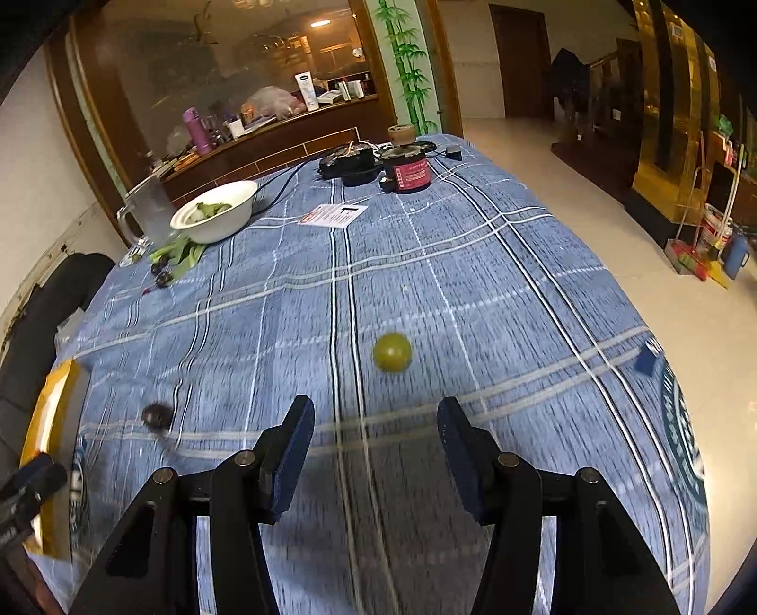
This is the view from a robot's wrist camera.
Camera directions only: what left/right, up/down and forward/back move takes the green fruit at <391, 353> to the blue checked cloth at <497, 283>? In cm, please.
8.5 centimeters to the right, 4.9 centimeters up and 3.8 centimeters forward
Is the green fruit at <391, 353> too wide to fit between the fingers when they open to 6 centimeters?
no
